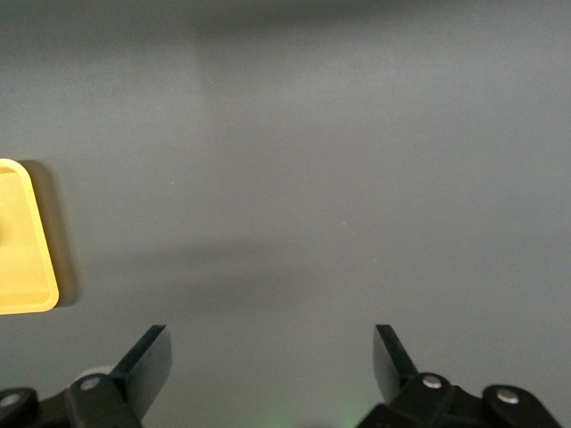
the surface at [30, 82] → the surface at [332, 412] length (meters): 0.771
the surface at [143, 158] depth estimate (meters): 0.557
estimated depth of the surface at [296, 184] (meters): 0.561
